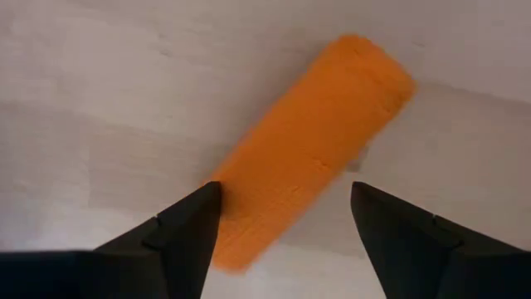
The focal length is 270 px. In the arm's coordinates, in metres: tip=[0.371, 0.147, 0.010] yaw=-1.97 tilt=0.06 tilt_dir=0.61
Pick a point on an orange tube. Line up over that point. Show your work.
Orange tube: at (311, 145)
Going straight down, the gripper lands at: (290, 194)
Error right in the image ≈ 0.006 m
Error up in the image ≈ 0.021 m
Image right, in the arm's axes = (cos(yaw), sin(yaw)) = (cos(-1.97), sin(-1.97)) = (-0.389, -0.921)
Image up, in the arm's axes = (-sin(yaw), cos(yaw)) = (0.921, -0.389)
Move = error right × image right + error up × image up = 0.006 × (-0.389, -0.921) + 0.021 × (0.921, -0.389) = (0.017, -0.014) m
Goal = tip + move = (0.371, 0.147) + (0.017, -0.014) = (0.388, 0.133) m
Distance to move = √(0.017² + (-0.014)²) = 0.022 m
Lined up before moving (within 0.02 m)? 0.022 ≥ 0.02, so no
